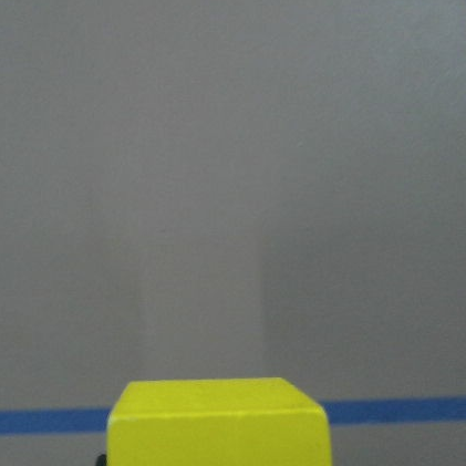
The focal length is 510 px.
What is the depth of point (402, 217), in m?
0.241
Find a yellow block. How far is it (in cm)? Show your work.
Pixel: (197, 422)
Opposite edges: (109, 422), (327, 422)
Size in pixels = 327 - 109 = 218 px
Physical size: about 5.7 cm
Depth = focal length * physical size / size in pixels = 510 * 5.7 / 218 = 13.3 cm
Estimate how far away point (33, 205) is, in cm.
24.4
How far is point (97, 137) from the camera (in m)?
0.251
